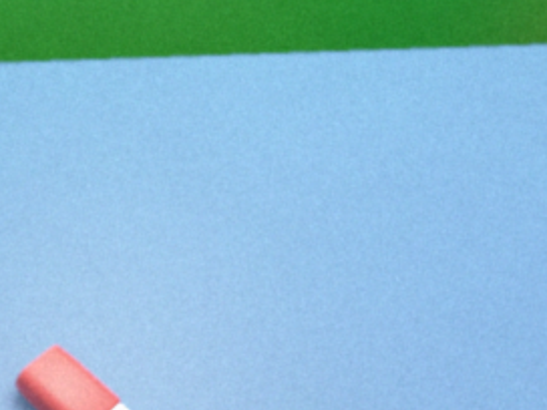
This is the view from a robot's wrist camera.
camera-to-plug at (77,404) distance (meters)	0.196
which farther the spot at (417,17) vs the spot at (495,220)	spot at (417,17)
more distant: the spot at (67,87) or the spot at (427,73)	spot at (427,73)
